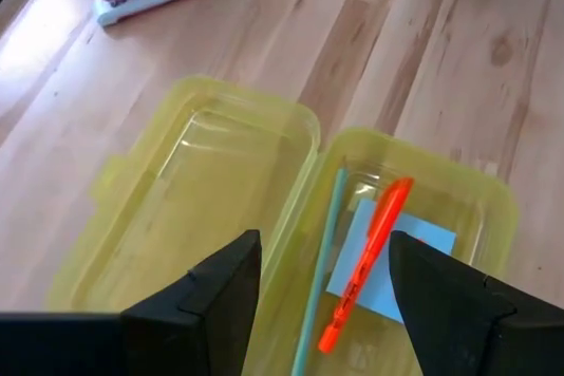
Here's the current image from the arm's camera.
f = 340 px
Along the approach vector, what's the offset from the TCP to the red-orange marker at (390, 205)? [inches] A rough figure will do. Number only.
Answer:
6
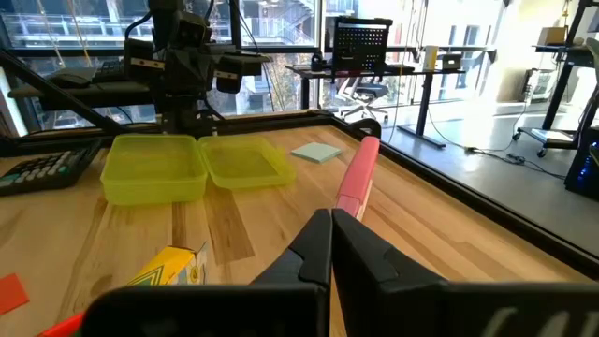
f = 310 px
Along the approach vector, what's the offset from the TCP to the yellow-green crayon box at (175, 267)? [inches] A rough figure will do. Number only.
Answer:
3
